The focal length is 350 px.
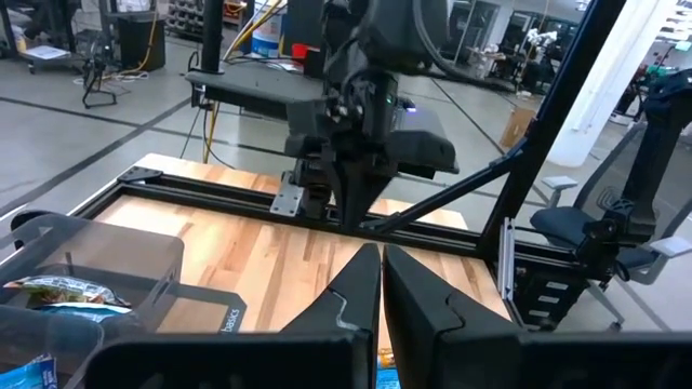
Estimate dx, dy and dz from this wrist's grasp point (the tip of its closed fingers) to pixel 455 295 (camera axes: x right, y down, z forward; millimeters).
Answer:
(12, 1, -38)

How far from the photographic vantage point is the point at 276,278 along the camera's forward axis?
0.56 m

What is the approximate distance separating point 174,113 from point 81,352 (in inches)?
129.46

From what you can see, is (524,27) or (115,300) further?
(524,27)

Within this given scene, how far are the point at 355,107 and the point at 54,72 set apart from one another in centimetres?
446.0

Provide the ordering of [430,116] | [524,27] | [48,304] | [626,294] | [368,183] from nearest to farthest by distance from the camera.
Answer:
1. [368,183]
2. [48,304]
3. [430,116]
4. [626,294]
5. [524,27]

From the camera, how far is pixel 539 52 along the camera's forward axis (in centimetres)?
464.1

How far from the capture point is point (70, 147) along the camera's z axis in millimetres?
2378

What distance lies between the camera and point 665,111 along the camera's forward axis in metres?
0.64

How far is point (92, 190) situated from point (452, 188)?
86.02 inches

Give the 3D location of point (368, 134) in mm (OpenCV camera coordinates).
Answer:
(18, -58, 322)

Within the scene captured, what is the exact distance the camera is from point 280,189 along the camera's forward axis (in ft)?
2.45

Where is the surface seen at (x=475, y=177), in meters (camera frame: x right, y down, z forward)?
(0.230, -0.037, 0.638)

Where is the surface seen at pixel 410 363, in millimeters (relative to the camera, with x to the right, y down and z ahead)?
(13, 35, 74)

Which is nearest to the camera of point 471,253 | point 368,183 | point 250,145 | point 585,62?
point 368,183

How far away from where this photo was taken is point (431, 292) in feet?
0.24

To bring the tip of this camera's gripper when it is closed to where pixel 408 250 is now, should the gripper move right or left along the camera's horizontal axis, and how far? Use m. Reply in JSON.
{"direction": "right", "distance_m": 0.106}

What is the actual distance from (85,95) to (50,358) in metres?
3.48

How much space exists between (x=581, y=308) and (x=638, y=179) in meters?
1.62

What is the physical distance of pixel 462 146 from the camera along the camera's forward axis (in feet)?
11.89

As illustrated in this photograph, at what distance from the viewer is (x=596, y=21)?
49.5 centimetres

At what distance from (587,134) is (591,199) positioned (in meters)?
2.13

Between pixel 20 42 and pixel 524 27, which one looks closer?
pixel 20 42

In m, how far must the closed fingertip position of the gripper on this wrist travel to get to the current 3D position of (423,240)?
0.61

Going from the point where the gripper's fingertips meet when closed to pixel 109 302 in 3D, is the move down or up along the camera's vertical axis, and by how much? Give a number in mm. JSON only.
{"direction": "down", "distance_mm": 108}

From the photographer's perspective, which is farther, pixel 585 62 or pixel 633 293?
pixel 633 293

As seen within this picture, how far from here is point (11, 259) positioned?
0.42 meters
